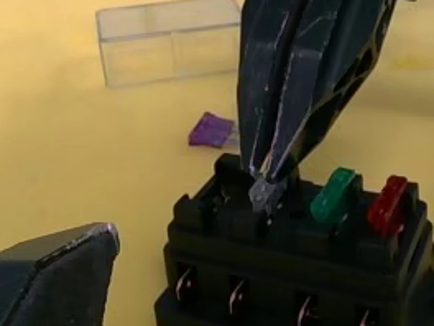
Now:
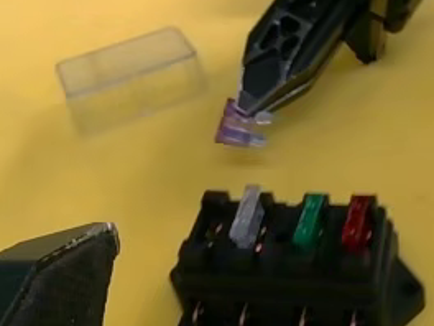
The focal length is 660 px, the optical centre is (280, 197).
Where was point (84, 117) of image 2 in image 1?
[117, 72]
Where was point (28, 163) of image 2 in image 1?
[46, 107]
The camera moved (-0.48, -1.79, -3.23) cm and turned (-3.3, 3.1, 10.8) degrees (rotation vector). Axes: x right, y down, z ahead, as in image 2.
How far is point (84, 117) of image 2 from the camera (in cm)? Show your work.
In image 1: (117, 72)
Lens distortion: small
With the camera's turn undone = (117, 72) rotated by (3.3, -3.1, -10.8) degrees = (52, 67)
Shift in y = 67 - 117 = -50 px
Pixels from centre = 67 - 197 = -130 px
Depth = (focal length · move down - pixels from centre · move ahead) / shift = (660 · (-1.79) - (-130) · (-3.23)) / (-50) = (-1181.4 - 419.9) / (-50) = -1601.3 / (-50) = 32.0 cm
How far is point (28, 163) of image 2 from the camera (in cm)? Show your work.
In image 1: (46, 107)
Lens distortion: small
With the camera's turn undone = (46, 107) rotated by (3.3, -3.1, -10.8) degrees = (-14, 116)
Shift in y = 116 - 163 = -47 px
Pixels from centre = 116 - 197 = -81 px
Depth = (focal length · move down - pixels from centre · move ahead) / shift = (660 · (-1.79) - (-81) · (-3.23)) / (-47) = (-1181.4 - 261.63) / (-47) = -1443.03 / (-47) = 30.7 cm
